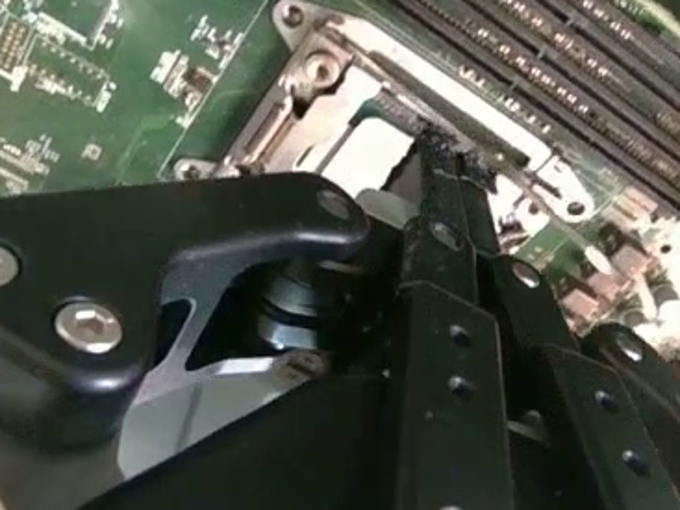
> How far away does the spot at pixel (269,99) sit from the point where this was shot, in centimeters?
18.8 cm
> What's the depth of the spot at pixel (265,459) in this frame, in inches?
2.8 in
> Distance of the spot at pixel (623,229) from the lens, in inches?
8.2 in
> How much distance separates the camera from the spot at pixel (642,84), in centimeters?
17.7 cm
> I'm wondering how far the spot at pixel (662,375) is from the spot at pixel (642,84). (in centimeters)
9.4 cm
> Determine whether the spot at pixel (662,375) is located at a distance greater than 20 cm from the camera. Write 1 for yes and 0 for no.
0
